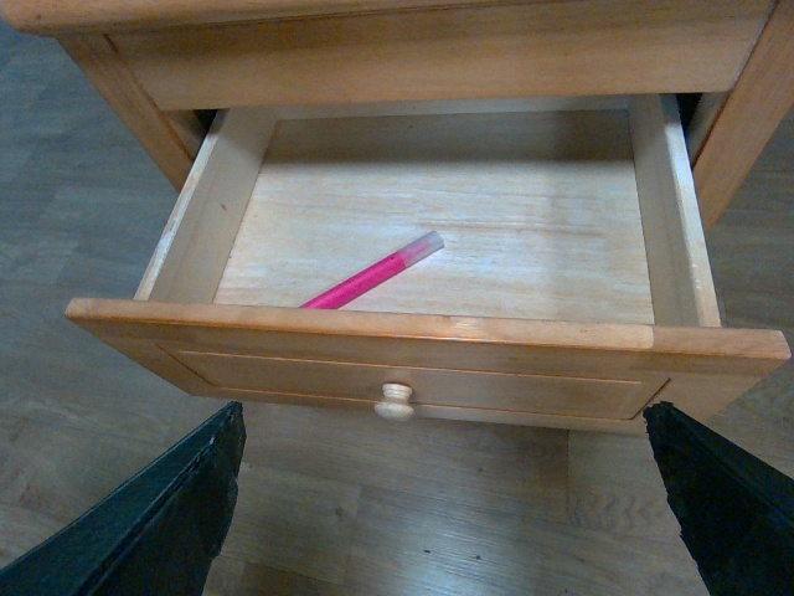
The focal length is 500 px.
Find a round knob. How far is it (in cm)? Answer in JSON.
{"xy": [393, 399], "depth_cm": 29.6}
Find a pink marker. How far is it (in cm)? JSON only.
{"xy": [369, 275], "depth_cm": 37.6}
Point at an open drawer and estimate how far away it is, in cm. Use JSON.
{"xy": [521, 386], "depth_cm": 27.7}
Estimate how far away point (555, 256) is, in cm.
37.1
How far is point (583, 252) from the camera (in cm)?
36.9
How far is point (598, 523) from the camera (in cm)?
54.4
